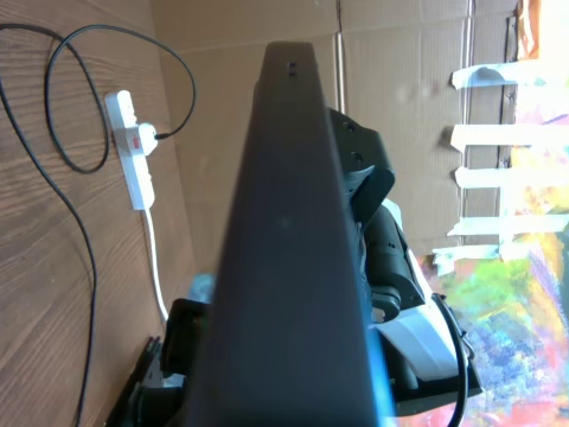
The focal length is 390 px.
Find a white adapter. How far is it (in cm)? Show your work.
Position in the image: (134, 140)
Opposite edges: (122, 91), (153, 202)
Size in the image = sqrt((153 - 122)^2 + (202 - 91)^2) = 115 px
True size: about 20.2 cm
Depth = focal length * true size / size in the image = 390 * 20.2 / 115 = 68.5 cm
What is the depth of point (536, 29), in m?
0.892
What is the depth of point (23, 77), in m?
0.422
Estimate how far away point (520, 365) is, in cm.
117.8
